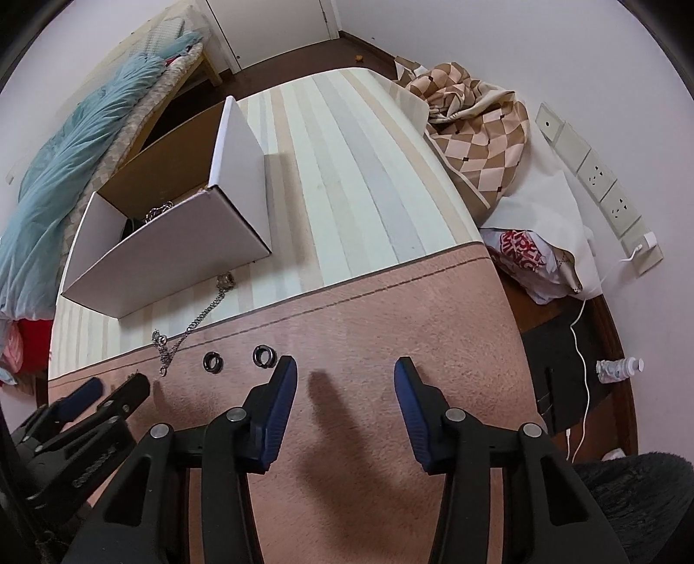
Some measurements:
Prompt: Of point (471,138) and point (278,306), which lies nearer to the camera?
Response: point (278,306)

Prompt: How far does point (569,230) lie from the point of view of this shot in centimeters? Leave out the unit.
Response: 36.1

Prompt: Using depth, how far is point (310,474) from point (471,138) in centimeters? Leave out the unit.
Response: 68.6

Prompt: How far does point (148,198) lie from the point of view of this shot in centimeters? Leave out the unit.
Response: 21.1

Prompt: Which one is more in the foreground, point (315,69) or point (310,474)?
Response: point (310,474)

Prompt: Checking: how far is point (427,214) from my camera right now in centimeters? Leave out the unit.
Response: 16.4

